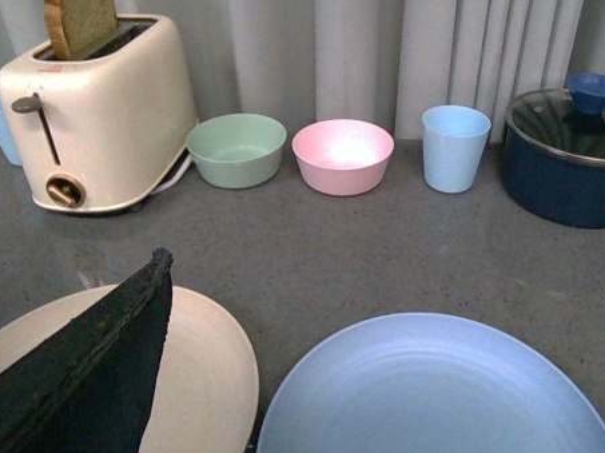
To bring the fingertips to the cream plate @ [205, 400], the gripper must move 10.7 cm left, 26.9 cm down and 16.2 cm forward.
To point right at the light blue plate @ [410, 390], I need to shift 4.1 cm right and 27.4 cm down.
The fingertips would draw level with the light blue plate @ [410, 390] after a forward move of 17.4 cm.
